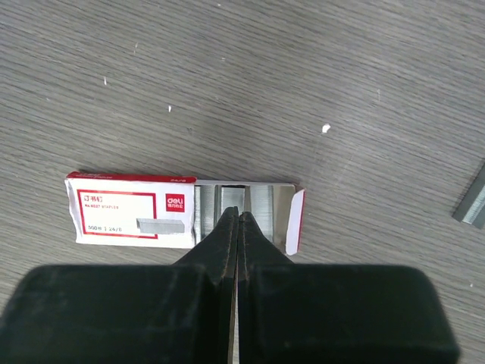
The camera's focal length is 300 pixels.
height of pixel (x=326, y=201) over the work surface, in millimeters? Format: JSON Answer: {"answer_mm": 0}
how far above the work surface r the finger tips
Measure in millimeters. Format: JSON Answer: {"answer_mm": 18}
